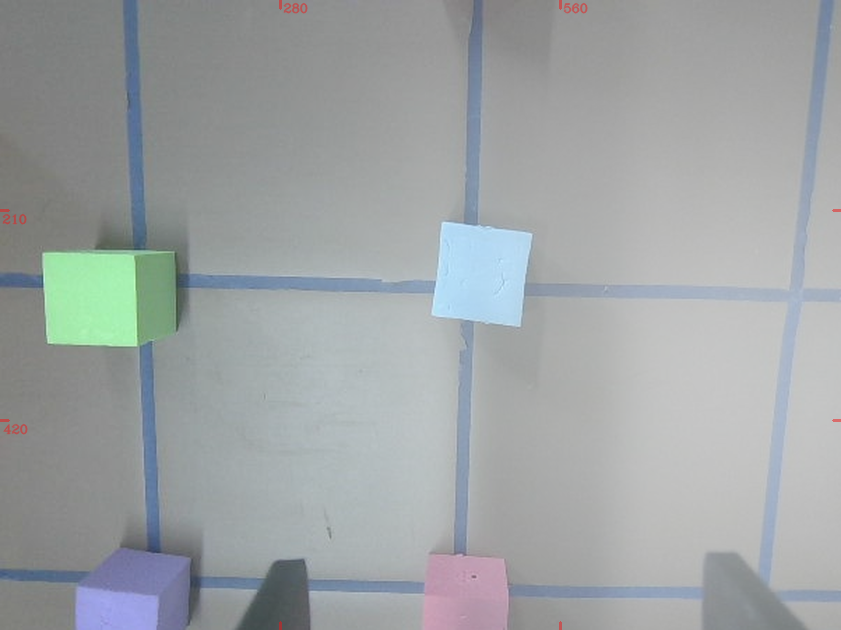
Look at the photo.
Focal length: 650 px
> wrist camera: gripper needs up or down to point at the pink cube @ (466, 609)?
down
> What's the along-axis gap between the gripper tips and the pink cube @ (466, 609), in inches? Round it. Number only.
11
